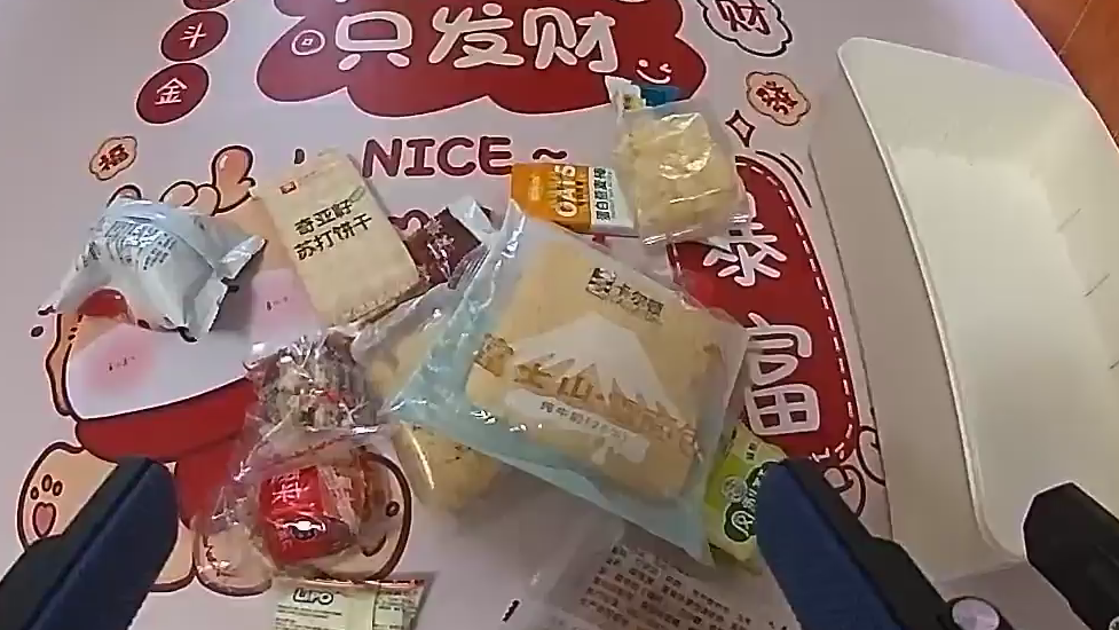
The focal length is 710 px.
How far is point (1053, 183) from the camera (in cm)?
38.6
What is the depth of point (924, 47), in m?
0.493
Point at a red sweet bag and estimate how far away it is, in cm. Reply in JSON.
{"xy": [305, 487], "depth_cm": 27.4}
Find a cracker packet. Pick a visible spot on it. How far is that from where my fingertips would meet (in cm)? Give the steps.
Where the fingertips would meet: pixel (458, 448), depth ≈ 13.1 cm
Cracker packet: pixel (339, 235), depth ≈ 36.5 cm
Forward = object depth - fingertip depth = 36.5 - 13.1 = 23.4 cm
Right of the fingertips ≈ -6.2 cm
Down from the fingertips ≈ -5.0 cm
Total distance = √(forward² + right² + down²) = √(23.4² + (-6.2)² + (-5.0)²) = 24.7 cm
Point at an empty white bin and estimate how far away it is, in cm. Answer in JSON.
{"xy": [1015, 292], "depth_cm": 35.1}
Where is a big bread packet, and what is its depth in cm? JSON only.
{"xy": [580, 372], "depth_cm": 28.6}
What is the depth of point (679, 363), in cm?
29.5
